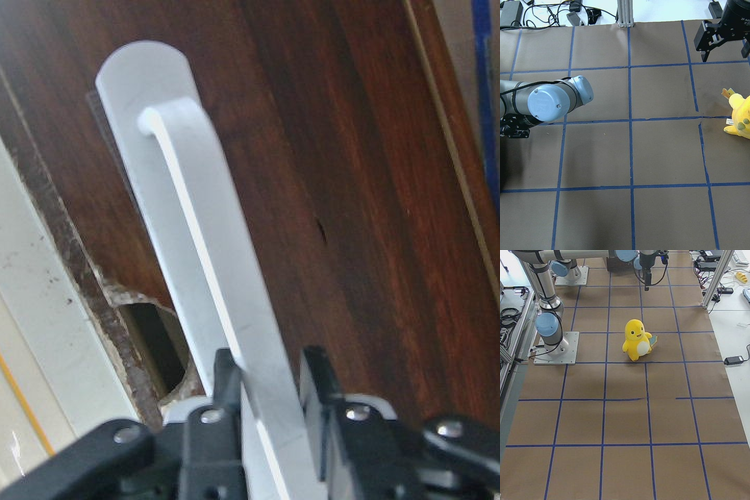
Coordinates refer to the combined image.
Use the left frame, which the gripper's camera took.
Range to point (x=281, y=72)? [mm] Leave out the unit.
219
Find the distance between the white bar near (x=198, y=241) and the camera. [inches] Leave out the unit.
5.2
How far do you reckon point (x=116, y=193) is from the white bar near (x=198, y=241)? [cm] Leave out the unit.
8.4
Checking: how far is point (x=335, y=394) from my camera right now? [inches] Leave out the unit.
4.8
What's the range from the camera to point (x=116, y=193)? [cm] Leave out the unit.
20.2
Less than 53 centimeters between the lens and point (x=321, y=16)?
Yes
